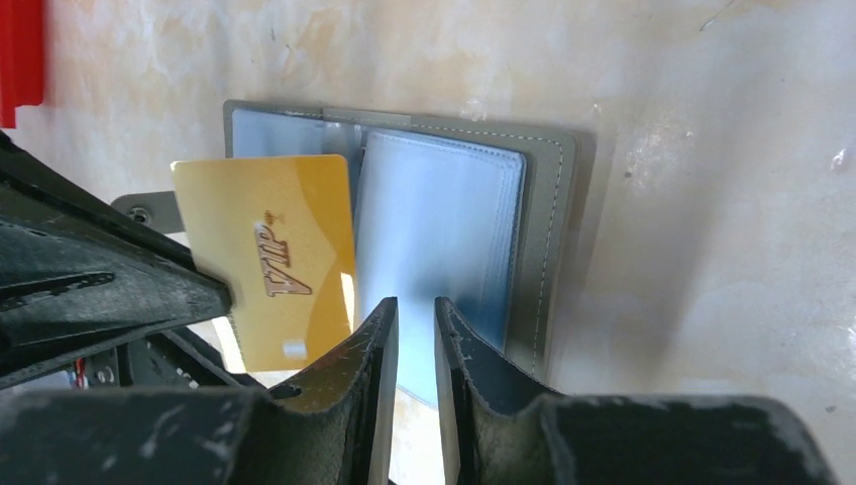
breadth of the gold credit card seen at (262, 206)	5.3 cm
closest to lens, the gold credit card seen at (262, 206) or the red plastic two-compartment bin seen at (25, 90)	the gold credit card
